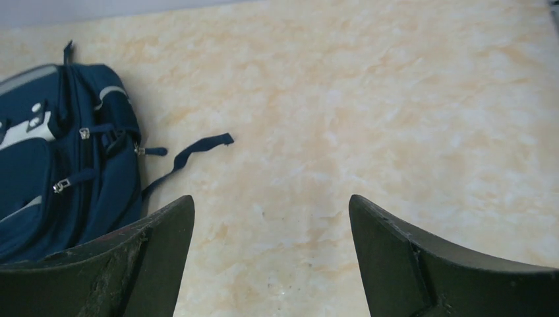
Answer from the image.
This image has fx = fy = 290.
lateral correction for the pale reflective strip @ (37, 199) (metres; positive means right) ... -0.248
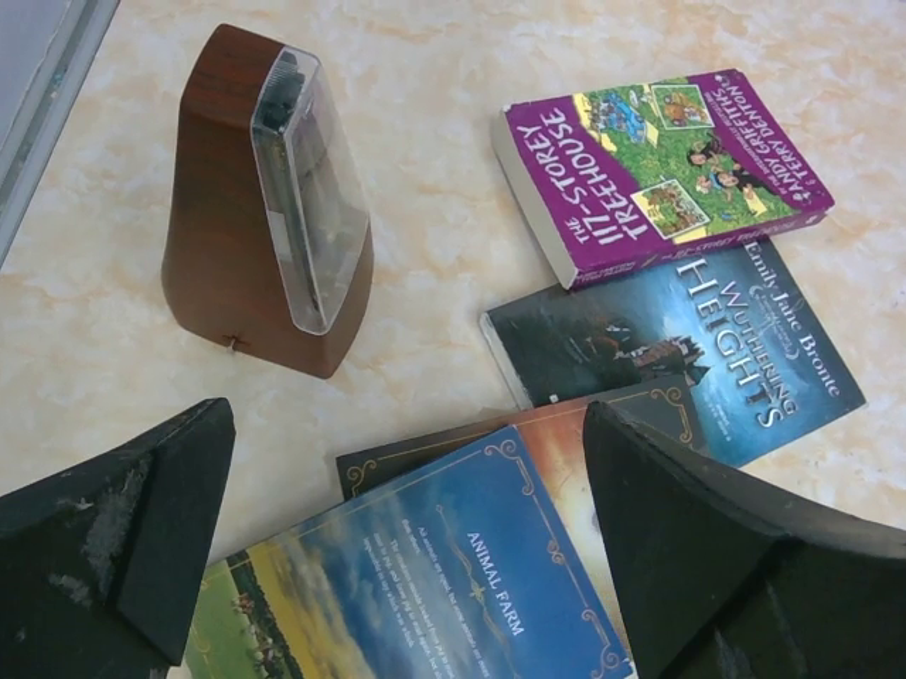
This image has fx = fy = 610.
lateral correction for the brown metronome @ (266, 275) (metres; positive means right) ... -0.061
